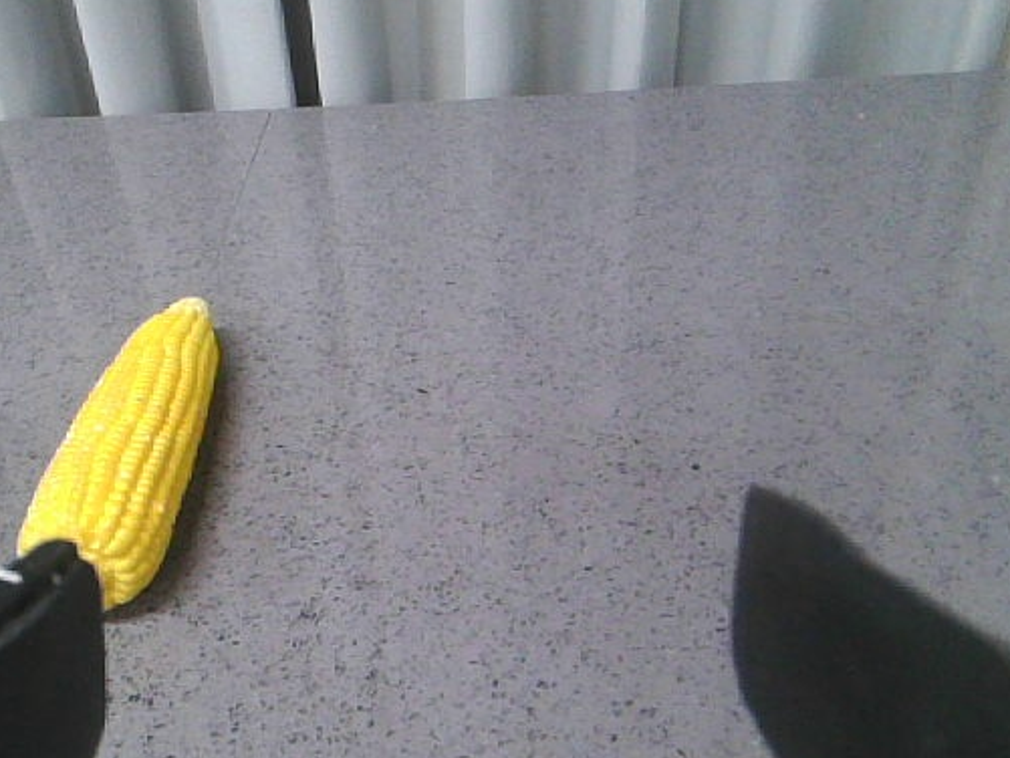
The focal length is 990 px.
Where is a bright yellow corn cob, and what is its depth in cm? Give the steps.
Pixel: (113, 484)
Endpoints: (78, 416), (189, 471)
Span in pixels = √((189 - 78)² + (471 - 416)²) = 124 px
Actual span ≈ 4.9 cm
Depth = focal length · actual span / span in pixels = 990 · 4.9 / 124 = 39.1 cm
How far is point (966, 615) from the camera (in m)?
0.340
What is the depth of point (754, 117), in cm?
69.2
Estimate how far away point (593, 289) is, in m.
0.524
